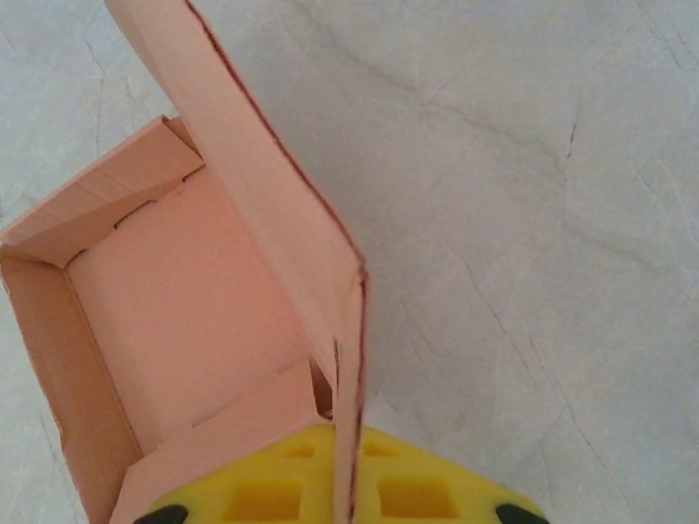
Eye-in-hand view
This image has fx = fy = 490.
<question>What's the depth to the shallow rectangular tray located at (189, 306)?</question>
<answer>Around 0.240 metres.</answer>
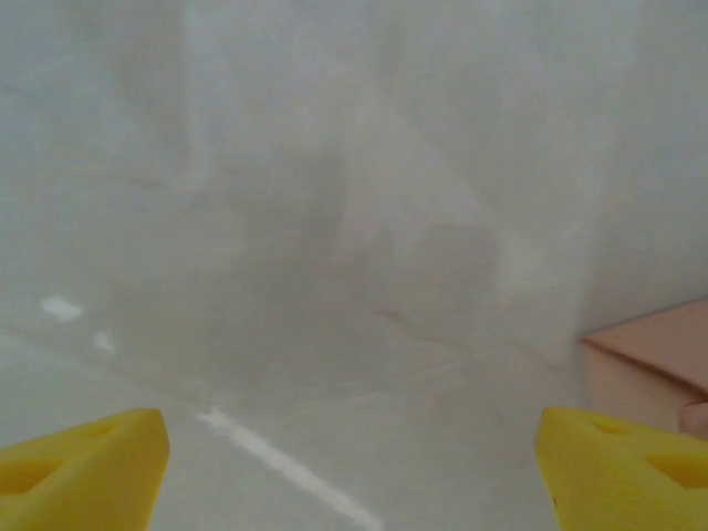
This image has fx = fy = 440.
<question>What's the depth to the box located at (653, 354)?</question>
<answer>Around 0.126 metres.</answer>
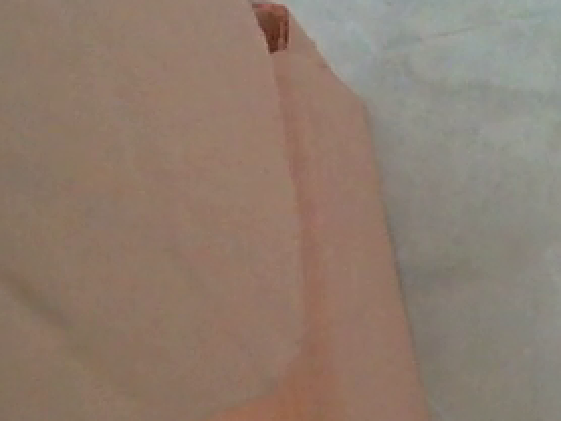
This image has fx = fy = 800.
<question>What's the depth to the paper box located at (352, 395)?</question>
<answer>Around 0.090 metres.</answer>
